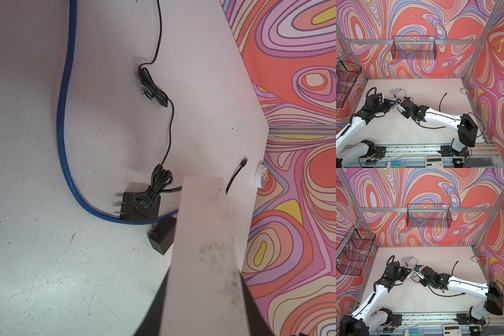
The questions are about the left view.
Query: Which one is more in the foreground, the spot at (209, 128) or the spot at (328, 210)?
Result: The spot at (209, 128), I think.
Query: How far back from the lens is the spot at (328, 13), in cm?
Result: I'd say 35.8cm.
Query: Which sits in front relative to the camera, the spot at (80, 97) or the spot at (329, 242)?
Result: Should be the spot at (80, 97).
Query: Compute the norm of the vector from the spot at (63, 158) to the spot at (80, 97). [cm]
Result: Roughly 6.5cm.
Query: Would you say the spot at (114, 41) sits under 39cm away from the camera? Answer yes or no.
Result: yes
Query: How far are the spot at (328, 210) and the spot at (114, 41) from each other, in cm?
Result: Best guess: 79.9cm.
Query: Measure how far the spot at (329, 242) and the spot at (209, 128) are from each other. [cm]
Result: It's about 59.2cm.
